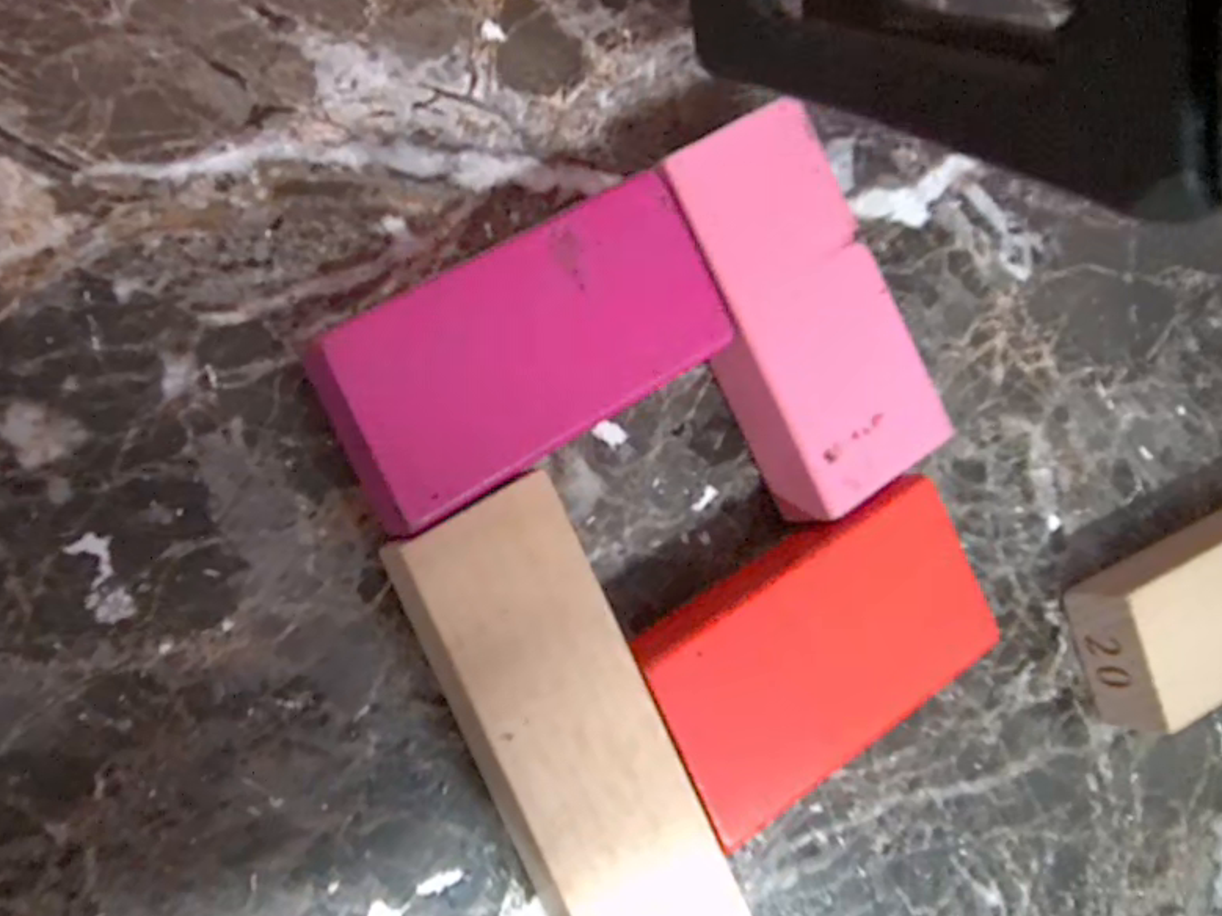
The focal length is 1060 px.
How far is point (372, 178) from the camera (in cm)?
16.5
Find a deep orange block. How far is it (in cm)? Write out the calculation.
Pixel: (792, 665)
Edge pixels: (758, 560), (876, 739)
Span in pixels = √((876 − 758)² + (739 − 560)²) = 214 px
True span ≈ 3.2 cm
Depth = focal length × true span / span in pixels = 1060 × 3.2 / 214 = 15.9 cm
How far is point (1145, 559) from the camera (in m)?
0.201
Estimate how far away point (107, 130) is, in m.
0.153
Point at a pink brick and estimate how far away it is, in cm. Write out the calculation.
Pixel: (490, 364)
Edge pixels: (345, 446), (703, 264)
Span in pixels = √((703 − 345)² + (446 − 264)²) = 402 px
True span ≈ 6.2 cm
Depth = focal length × true span / span in pixels = 1060 × 6.2 / 402 = 16.3 cm
